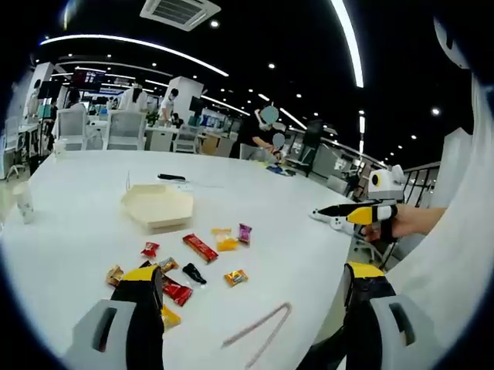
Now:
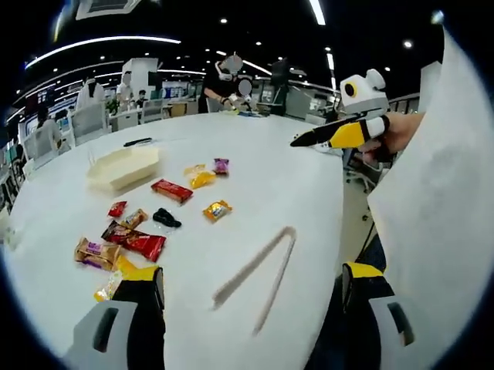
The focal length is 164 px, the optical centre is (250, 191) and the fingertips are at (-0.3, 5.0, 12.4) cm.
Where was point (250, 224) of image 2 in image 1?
[259, 294]
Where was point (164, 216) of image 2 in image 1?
[193, 271]
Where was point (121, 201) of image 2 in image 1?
[155, 243]
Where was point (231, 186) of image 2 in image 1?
[251, 256]
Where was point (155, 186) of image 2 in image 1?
[186, 239]
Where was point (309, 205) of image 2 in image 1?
[308, 285]
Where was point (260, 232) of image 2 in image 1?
[265, 302]
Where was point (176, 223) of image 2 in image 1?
[202, 280]
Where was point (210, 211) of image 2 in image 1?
[230, 277]
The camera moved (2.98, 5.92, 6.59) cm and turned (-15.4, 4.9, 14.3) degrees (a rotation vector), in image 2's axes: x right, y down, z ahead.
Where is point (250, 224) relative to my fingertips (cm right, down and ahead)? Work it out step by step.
Same point in image 1: (259, 294)
Lens distortion: too large to triangulate
Depth by eye ≈ 23.3 cm
Right of the camera = (x - centre x) * depth / focal length = (250 - 250) * 23.3 / 164 = 0.0 cm
Down from the camera = (y - centre y) * depth / focal length = (224 - 191) * 23.3 / 164 = 4.7 cm
From the fingertips = (right, down, depth) - fingertips = (0.0, 4.7, 23.3) - (-0.3, 5.0, 12.4) = (0.3, -0.3, 10.9) cm
Between the fingers? no
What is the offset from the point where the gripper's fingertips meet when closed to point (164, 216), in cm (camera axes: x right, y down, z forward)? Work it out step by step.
Same point in image 1: (193, 271)
Lens distortion: too large to triangulate
Depth by eye ≈ 21.1 cm
Right of the camera ≈ -12.4 cm
Down from the camera ≈ 3.6 cm
From the fingertips = (right, down, depth) - fingertips = (-12.4, 3.6, 21.1) - (-0.3, 5.0, 12.4) = (-12.1, -1.4, 8.7) cm
Between the fingers? no
